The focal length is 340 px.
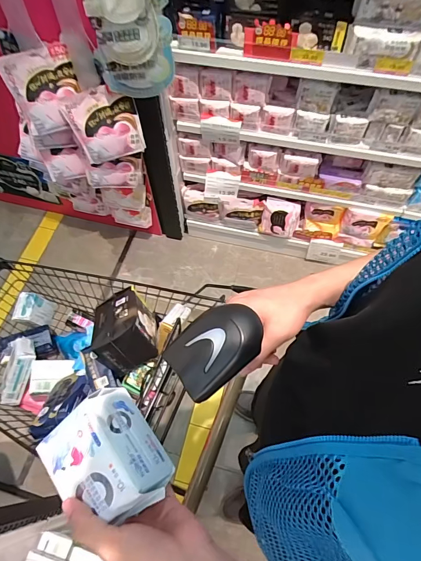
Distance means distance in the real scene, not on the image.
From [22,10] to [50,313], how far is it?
3.019 ft

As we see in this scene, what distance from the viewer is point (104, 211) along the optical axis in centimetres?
183.5

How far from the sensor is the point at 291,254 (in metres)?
1.886

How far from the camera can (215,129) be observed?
1335 mm

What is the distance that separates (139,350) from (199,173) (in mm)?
1104

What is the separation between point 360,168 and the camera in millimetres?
1422

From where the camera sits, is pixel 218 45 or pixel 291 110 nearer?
pixel 218 45

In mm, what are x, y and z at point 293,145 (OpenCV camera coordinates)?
(315, -513, 1303)

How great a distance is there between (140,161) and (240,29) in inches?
23.74

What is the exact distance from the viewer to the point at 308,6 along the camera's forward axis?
44.25 inches

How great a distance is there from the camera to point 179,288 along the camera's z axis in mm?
1815

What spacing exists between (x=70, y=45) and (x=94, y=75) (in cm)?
10.0

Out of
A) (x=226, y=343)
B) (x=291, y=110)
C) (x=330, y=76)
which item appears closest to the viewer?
(x=226, y=343)

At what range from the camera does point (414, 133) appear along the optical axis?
1.156 m

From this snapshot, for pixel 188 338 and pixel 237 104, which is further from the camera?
pixel 237 104

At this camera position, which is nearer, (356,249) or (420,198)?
(420,198)

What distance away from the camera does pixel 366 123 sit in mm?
1164

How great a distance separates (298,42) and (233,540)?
168.5 cm

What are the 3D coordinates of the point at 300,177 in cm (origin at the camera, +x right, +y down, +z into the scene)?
(37.4, -43.0, 143.5)

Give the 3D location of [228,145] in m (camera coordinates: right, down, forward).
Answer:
(0.073, -0.554, 1.413)

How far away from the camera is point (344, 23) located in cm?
96.2

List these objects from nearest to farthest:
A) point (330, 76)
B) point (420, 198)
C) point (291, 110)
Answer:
point (330, 76) < point (291, 110) < point (420, 198)

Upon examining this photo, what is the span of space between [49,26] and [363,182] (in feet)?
3.974
